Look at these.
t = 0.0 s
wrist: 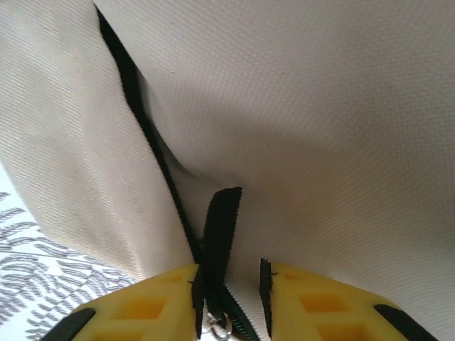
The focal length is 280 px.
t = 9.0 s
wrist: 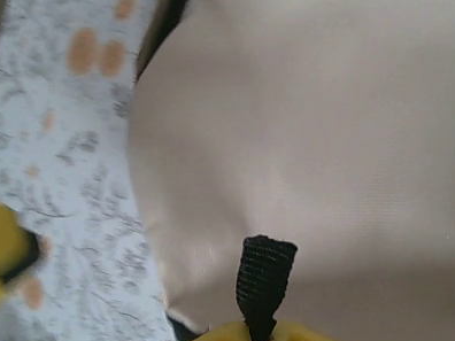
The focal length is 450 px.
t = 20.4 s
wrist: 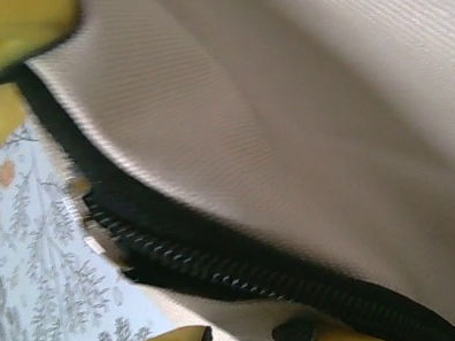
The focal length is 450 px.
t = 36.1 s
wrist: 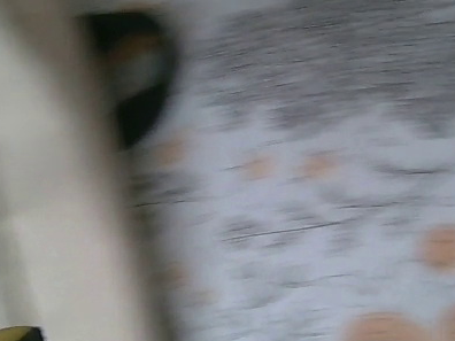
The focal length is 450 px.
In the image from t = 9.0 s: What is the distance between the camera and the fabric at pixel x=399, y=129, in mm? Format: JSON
{"answer_mm": 150}
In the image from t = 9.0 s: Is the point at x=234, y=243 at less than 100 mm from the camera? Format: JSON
{"answer": false}
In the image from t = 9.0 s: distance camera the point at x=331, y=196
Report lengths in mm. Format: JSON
{"answer_mm": 161}
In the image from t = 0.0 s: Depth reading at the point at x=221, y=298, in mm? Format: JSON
{"answer_mm": 86}
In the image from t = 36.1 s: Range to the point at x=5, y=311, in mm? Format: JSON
{"answer_mm": 201}
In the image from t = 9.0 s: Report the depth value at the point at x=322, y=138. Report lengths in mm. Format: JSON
{"answer_mm": 167}
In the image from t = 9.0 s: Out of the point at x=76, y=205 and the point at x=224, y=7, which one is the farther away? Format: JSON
{"answer": "point at x=76, y=205"}
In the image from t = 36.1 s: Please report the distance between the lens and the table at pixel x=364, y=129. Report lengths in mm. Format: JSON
{"answer_mm": 203}
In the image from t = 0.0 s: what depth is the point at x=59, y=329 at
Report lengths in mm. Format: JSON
{"answer_mm": 56}
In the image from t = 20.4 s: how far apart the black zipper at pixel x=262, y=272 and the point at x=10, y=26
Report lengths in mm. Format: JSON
{"answer_mm": 52}
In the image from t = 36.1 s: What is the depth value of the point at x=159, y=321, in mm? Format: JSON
{"answer_mm": 233}
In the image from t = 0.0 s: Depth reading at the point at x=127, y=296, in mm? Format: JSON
{"answer_mm": 70}
